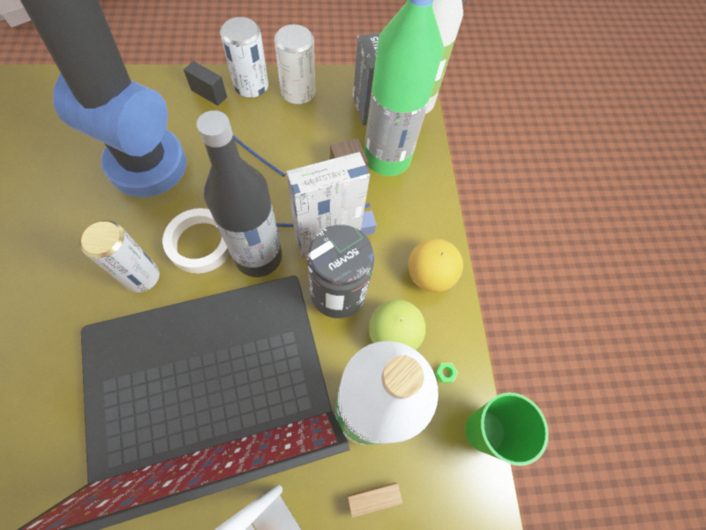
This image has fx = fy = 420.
The range from the camera to the bottle seen at (386,394) is 0.324 meters.
In camera coordinates, the spot at pixel (646,383) has a depth of 1.269 meters.
The distance separating the cup seen at (508,429) and the nut seen at (450,369) is roughly 0.108 meters.
Of the cup seen at (508,429) and the spot at pixel (373,285), the shallower in depth is the cup seen at (508,429).
